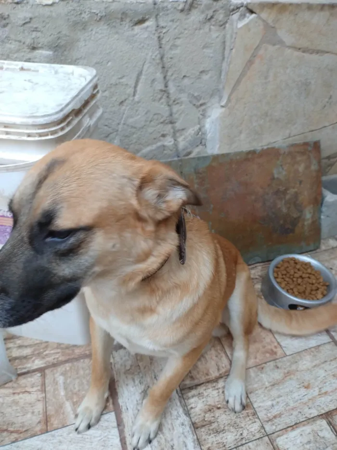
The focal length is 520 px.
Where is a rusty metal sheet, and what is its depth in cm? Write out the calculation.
Pixel: (260, 198)
Edges: (166, 162), (319, 214)
Apparent size = √((319 − 166)² + (214 − 162)²) = 162 px
Physical size ≈ 43.0 cm
Depth = focal length × physical size / apparent size = 520 × 43.0 / 162 = 138.0 cm
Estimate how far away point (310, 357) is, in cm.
116.8
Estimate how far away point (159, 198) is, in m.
0.821
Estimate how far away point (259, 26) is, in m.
1.205
